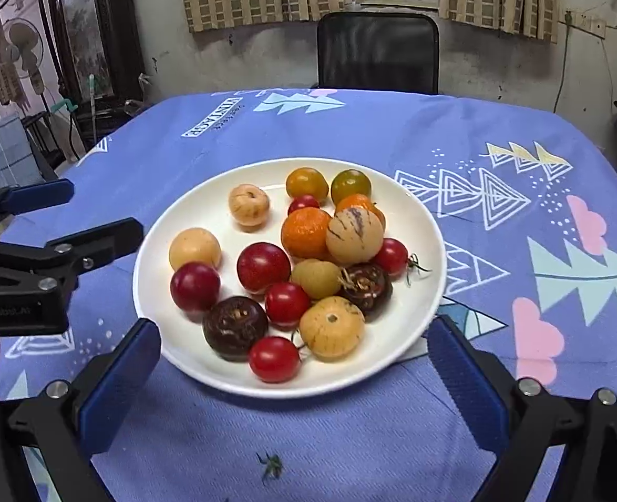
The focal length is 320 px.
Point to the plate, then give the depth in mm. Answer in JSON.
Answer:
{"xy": [205, 199], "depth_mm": 320}

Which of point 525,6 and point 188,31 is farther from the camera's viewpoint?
point 188,31

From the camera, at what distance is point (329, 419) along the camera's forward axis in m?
0.19

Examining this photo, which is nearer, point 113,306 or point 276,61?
point 113,306

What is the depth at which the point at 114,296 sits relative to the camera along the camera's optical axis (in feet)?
0.88

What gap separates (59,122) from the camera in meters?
1.68

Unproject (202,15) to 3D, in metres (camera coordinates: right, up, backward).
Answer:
(-0.461, 1.024, -1.084)

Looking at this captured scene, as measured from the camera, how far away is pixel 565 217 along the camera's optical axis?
278mm

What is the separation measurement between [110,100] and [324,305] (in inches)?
67.34

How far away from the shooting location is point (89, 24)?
1.04 meters

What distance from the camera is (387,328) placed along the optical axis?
220mm

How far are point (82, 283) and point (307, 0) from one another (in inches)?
46.01

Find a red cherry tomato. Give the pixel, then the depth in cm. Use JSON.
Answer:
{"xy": [274, 360], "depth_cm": 18.2}

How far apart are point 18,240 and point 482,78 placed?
1.52 meters

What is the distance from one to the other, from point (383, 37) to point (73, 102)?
5.601ft

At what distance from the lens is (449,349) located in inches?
3.83

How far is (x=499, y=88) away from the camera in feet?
3.42

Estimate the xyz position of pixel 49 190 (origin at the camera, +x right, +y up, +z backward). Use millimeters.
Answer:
(-180, 39, -169)

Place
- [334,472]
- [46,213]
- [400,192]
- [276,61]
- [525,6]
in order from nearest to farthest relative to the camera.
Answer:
[334,472]
[400,192]
[46,213]
[525,6]
[276,61]
